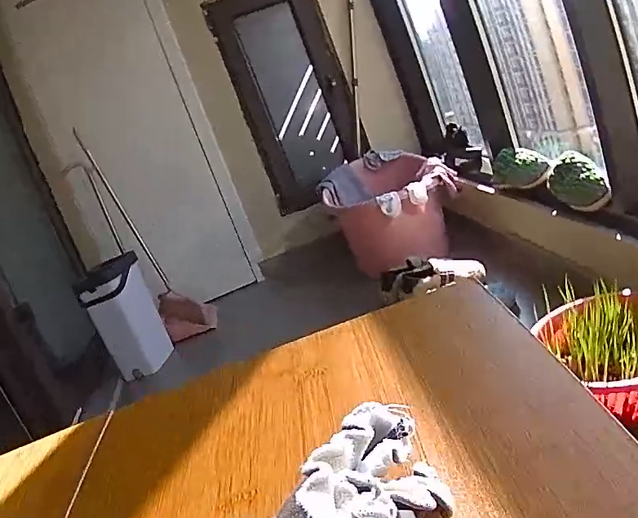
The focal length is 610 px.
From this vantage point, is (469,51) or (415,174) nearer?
(469,51)

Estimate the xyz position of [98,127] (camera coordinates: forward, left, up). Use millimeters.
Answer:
(2328, 887, 559)

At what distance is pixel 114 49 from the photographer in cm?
228.7

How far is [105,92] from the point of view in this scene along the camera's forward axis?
231.1 cm

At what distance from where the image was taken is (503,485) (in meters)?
0.210

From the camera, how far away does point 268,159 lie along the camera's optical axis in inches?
101.37

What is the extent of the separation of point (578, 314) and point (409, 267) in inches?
29.25

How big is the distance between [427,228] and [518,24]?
74.5cm

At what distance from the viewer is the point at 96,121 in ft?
7.618

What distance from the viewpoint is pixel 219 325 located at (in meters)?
2.234

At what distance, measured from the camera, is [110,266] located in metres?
1.994

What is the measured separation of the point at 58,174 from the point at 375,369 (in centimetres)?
232.6

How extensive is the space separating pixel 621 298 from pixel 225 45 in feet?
6.272

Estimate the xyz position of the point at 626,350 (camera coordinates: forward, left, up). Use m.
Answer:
(1.016, -0.566, -0.151)

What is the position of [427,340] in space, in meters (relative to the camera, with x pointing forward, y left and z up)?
(0.346, -0.062, -0.047)

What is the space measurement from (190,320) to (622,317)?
5.210 ft

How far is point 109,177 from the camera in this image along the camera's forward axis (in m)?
2.365

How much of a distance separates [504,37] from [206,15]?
1.278 m

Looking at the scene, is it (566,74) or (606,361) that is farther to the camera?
(566,74)

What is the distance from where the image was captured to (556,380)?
0.866ft

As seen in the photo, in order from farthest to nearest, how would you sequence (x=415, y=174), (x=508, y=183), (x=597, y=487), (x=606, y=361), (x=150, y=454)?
(x=415, y=174) > (x=508, y=183) > (x=606, y=361) > (x=150, y=454) > (x=597, y=487)

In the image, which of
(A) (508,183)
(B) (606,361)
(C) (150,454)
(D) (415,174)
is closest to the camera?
(C) (150,454)

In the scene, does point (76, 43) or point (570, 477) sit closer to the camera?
point (570, 477)
